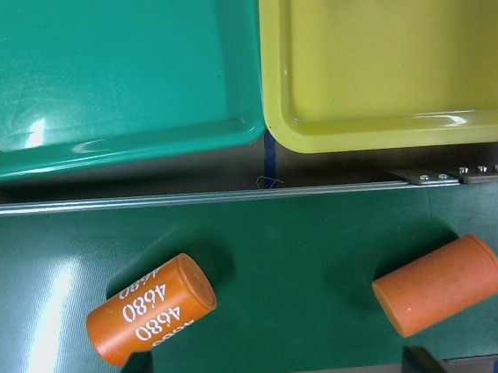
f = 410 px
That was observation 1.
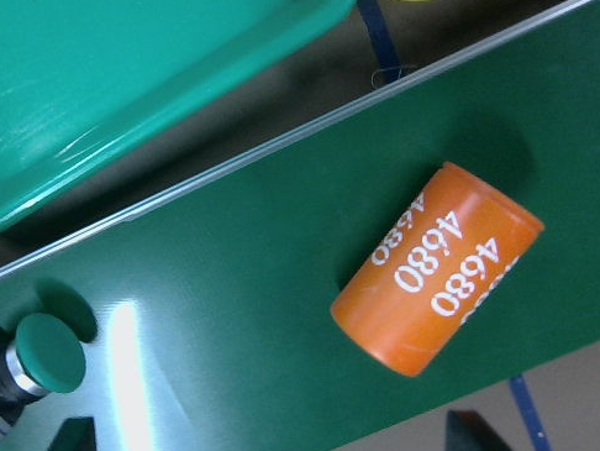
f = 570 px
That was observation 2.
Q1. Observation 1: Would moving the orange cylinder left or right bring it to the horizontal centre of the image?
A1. right

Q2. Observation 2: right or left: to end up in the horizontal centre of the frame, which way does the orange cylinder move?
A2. left

